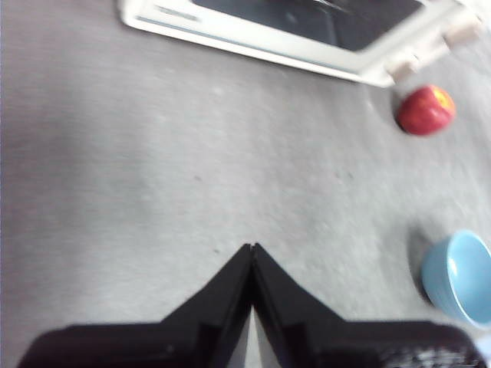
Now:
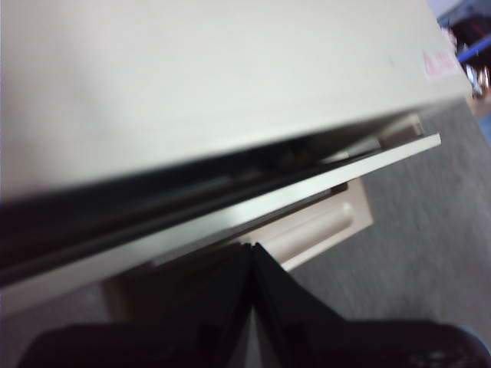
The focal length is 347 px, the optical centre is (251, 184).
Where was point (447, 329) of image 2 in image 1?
on the gripper
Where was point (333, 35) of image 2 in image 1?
out of view
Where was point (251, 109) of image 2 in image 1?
out of view
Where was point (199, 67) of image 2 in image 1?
out of view
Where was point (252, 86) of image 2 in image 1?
out of view
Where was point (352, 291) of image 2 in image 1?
[387, 187]
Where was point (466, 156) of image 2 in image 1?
out of view
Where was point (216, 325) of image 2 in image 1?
on the gripper
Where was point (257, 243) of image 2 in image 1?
on the gripper
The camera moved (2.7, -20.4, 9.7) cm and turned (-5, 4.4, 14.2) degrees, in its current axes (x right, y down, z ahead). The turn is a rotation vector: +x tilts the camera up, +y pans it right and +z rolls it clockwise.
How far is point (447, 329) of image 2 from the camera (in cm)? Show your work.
Same point in image 1: it moves with the camera, so can't triangulate
Depth ~ 5.6 cm
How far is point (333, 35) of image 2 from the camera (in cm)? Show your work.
Same point in image 1: out of view, so can't triangulate
Depth ~ 18.2 cm
